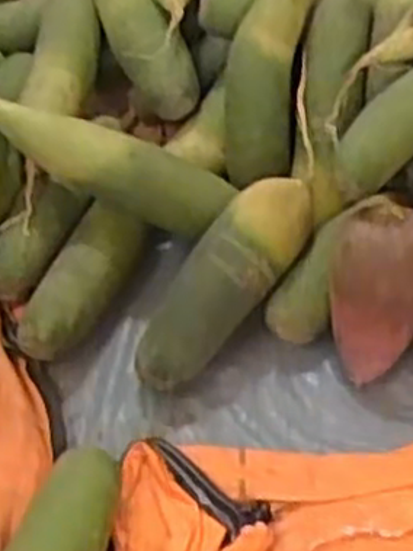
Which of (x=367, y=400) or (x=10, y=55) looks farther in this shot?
(x=10, y=55)

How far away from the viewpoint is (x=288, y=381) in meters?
0.76

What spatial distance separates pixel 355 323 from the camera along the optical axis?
70.5 cm

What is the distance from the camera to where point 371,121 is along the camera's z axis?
2.318 feet

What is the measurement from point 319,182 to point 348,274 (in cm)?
12.7

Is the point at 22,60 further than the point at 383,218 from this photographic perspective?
Yes

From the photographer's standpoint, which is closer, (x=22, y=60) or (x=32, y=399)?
(x=32, y=399)

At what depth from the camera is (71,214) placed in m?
0.82

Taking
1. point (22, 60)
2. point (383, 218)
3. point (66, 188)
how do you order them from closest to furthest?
point (383, 218) → point (66, 188) → point (22, 60)

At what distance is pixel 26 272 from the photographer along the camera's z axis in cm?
80.8

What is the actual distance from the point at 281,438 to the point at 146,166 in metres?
0.23

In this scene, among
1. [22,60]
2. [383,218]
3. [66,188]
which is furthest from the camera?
[22,60]

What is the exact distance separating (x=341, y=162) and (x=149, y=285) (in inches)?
8.16

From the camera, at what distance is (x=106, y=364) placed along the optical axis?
77.6 cm

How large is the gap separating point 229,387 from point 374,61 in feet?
0.88

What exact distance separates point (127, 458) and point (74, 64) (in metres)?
0.34

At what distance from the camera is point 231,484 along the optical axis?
27.74 inches

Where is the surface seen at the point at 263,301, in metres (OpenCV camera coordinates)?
(0.044, 0.020, 0.766)

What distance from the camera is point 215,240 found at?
74.1cm

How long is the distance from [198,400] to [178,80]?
272 mm

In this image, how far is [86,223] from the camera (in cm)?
81.0

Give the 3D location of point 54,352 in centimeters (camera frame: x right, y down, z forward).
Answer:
(-11.6, 5.9, 76.9)

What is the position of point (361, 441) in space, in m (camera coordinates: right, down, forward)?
(0.112, 0.120, 0.715)
